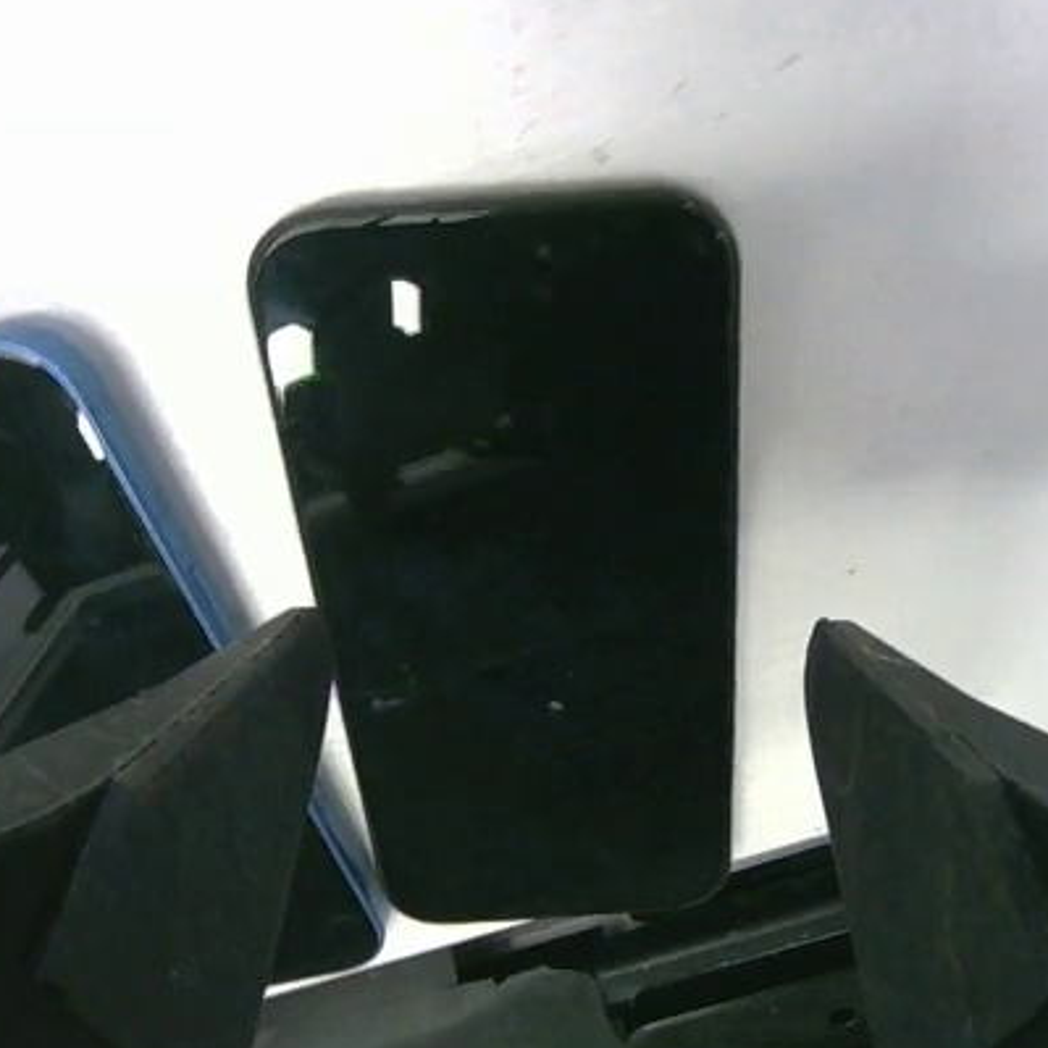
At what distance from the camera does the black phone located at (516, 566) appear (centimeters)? ~17.3 cm
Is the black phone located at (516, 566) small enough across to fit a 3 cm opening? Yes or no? no
